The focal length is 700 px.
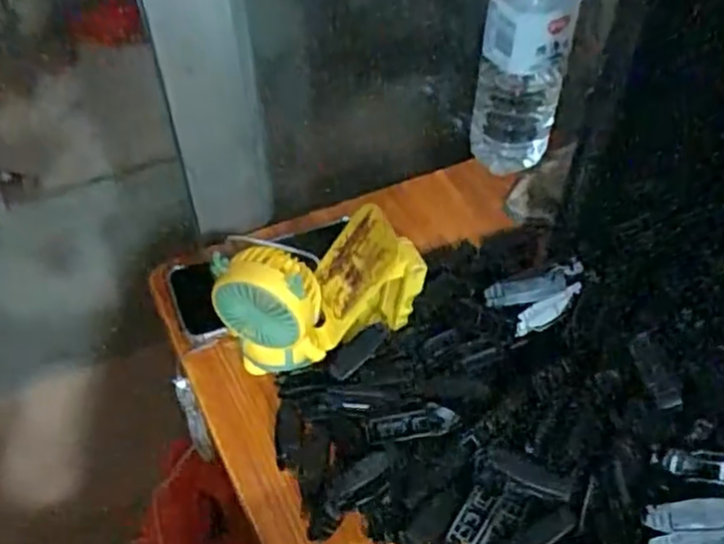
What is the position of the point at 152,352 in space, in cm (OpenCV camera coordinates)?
(-41.5, 16.4, 133.9)

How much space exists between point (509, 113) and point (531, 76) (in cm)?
4.4

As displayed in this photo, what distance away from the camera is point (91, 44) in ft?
6.245

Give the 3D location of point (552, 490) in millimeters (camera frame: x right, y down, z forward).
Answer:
(109, 127, 391)

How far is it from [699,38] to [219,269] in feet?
1.040

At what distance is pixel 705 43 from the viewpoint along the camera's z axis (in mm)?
442

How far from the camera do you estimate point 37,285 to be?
1510 millimetres

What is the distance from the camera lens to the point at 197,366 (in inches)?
19.86

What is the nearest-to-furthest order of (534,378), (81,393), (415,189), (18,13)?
1. (534,378)
2. (415,189)
3. (81,393)
4. (18,13)

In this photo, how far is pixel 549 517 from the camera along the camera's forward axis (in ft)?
1.265

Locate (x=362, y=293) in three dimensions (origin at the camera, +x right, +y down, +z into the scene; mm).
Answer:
(-1, 17, 452)

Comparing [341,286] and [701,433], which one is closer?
[701,433]

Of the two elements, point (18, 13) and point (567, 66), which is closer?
point (567, 66)

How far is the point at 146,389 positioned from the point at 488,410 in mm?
984

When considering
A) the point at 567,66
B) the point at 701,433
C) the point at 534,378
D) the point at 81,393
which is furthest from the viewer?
the point at 81,393

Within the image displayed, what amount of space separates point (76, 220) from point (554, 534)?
143.0cm

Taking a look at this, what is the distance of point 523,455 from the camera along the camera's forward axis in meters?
0.404

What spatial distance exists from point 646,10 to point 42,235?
55.51 inches

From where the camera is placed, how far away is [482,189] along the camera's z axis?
667 millimetres

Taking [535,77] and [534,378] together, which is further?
[535,77]

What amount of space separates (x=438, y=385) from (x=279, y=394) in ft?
0.369

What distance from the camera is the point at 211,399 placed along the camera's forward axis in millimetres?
489

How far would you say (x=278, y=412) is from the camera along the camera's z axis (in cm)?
47.0
